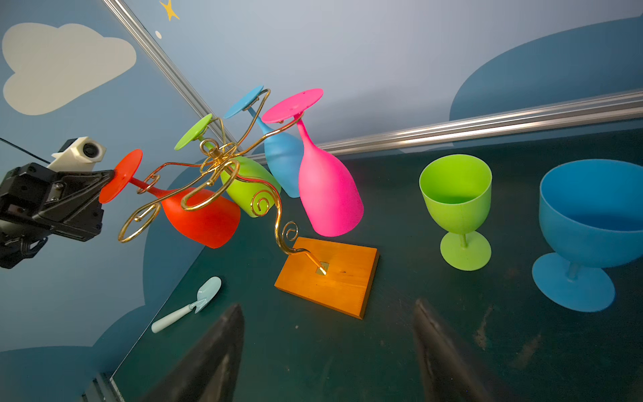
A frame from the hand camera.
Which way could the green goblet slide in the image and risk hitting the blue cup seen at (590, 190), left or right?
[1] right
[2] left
1
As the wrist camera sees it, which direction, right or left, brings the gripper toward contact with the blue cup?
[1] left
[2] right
2
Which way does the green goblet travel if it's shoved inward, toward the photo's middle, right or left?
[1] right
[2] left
2
